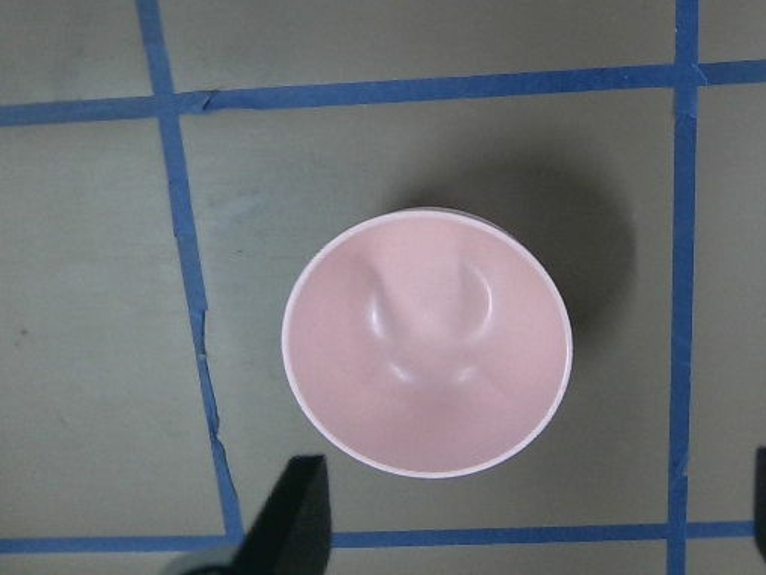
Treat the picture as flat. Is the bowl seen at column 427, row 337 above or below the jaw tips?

above

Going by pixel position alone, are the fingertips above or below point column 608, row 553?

above

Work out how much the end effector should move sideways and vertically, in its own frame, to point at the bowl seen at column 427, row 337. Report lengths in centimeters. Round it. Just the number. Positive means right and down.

[-4, 2]

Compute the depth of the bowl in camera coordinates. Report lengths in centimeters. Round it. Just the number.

35

